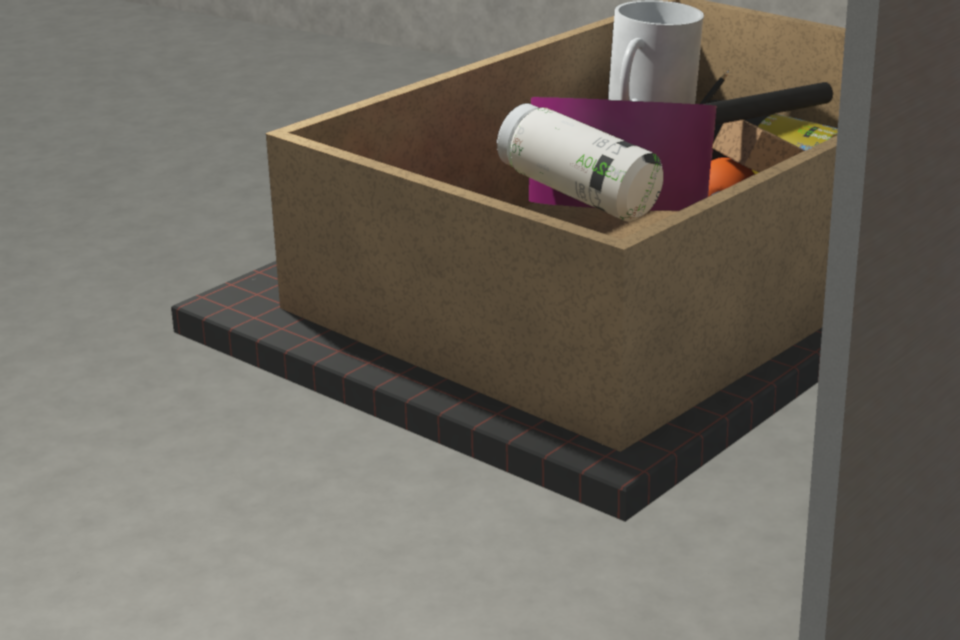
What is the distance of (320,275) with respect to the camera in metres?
1.458

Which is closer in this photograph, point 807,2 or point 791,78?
point 791,78

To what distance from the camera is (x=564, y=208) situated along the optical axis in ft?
5.627

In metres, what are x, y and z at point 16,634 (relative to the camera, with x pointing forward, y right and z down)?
(2.410, -0.680, 0.461)

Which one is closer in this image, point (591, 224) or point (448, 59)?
point (591, 224)

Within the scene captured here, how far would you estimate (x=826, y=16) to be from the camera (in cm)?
429.2

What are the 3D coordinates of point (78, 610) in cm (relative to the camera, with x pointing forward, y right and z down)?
(246.0, -60.1, 43.5)

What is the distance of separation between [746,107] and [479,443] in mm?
478

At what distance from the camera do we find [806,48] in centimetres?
172.6

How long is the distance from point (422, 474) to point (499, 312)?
4.949 ft

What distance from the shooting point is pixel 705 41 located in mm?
1813

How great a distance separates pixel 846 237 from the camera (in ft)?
3.296

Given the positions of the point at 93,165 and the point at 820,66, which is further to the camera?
the point at 93,165

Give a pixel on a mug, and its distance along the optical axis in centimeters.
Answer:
[655, 52], 164.1 centimeters

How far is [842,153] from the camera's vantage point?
0.986 meters

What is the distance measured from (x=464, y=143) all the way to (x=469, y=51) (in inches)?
133.56

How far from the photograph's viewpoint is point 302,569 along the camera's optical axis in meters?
2.544

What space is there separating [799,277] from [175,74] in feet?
12.277

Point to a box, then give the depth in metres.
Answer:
(753,146), 1.569 metres
